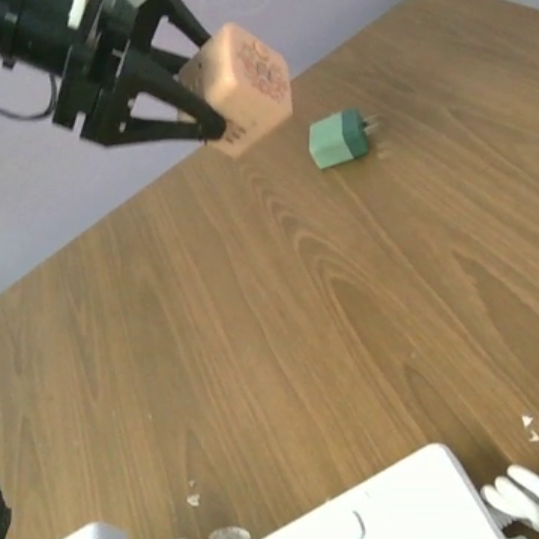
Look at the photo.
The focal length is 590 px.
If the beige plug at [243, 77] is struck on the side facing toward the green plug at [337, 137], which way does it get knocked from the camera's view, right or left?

left

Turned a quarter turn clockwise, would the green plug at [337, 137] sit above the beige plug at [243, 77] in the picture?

no

